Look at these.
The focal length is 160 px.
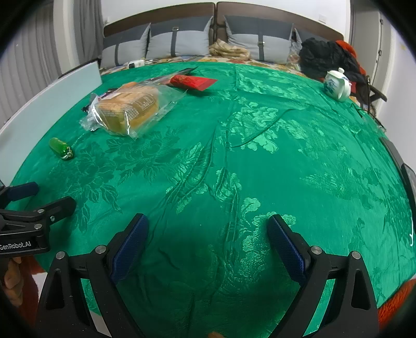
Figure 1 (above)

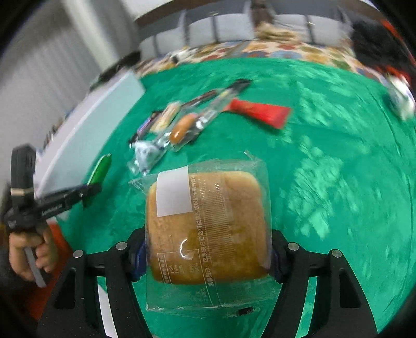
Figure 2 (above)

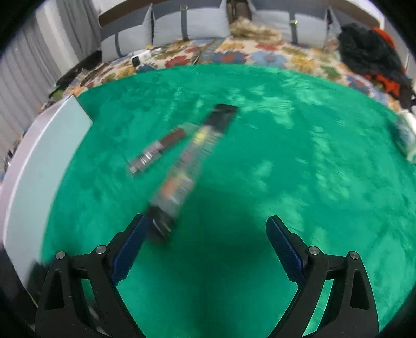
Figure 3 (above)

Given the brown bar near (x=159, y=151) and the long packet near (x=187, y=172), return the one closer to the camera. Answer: the long packet
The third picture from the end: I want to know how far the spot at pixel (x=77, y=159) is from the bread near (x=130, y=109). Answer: 4.0 inches
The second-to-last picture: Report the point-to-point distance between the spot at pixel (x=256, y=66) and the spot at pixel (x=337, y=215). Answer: 15.8 inches
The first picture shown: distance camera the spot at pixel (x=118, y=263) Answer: 2.4 inches
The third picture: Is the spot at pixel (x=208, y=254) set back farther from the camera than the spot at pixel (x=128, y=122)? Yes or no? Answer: no
